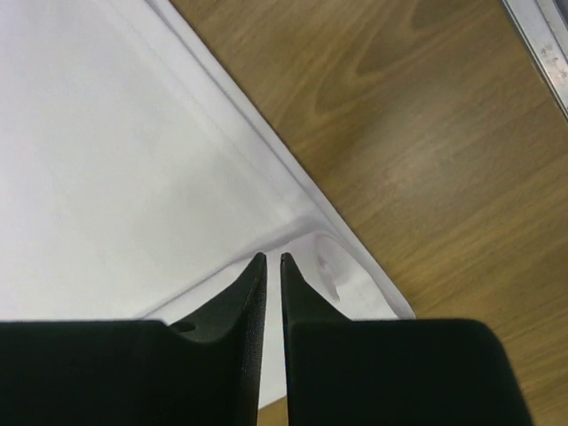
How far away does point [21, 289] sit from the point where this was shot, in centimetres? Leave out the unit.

21.4

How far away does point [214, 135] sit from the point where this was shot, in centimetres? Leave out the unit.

16.6

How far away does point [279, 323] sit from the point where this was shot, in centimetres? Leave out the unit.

20.8

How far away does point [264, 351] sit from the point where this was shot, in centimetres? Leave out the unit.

21.7

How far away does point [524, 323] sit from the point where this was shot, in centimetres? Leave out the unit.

19.5

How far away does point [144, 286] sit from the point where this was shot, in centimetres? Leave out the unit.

20.5

